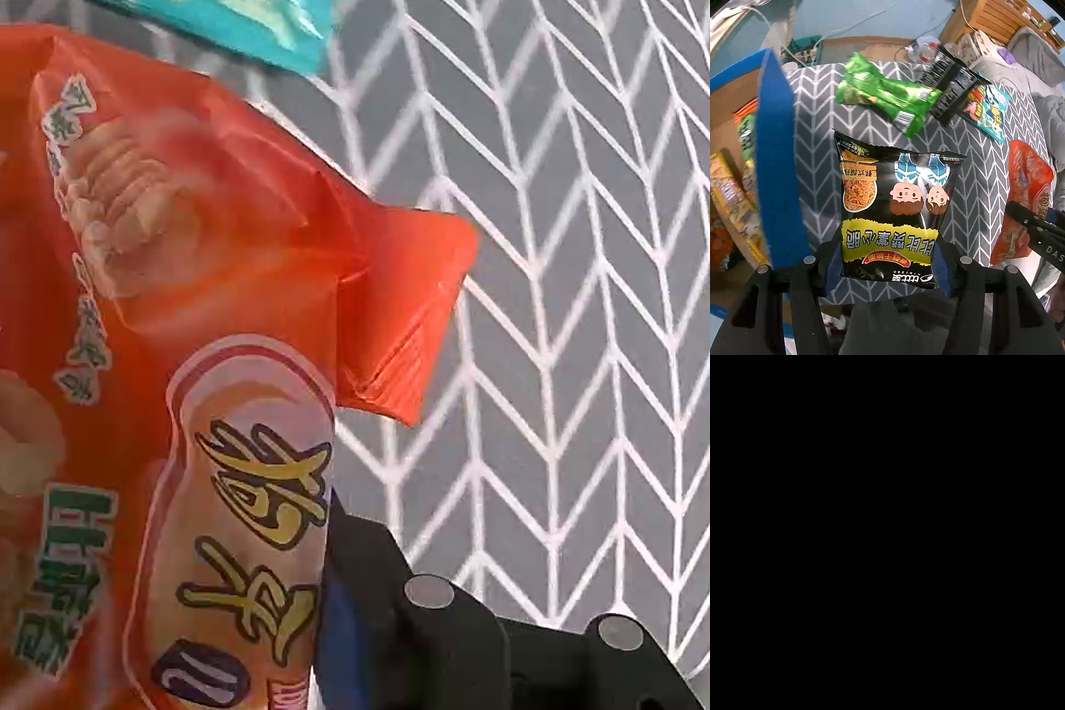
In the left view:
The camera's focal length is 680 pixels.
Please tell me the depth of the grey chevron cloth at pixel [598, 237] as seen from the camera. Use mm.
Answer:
Around 236 millimetres.
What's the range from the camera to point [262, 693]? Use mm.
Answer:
Somewhere near 91 millimetres.
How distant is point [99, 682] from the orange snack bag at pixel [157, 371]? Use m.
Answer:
It's about 0.048 metres.
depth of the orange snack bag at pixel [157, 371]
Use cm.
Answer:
It's 8.7 centimetres away.
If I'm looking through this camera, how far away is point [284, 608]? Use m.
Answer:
0.091 metres or so.
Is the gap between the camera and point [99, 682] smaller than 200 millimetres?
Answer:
Yes.
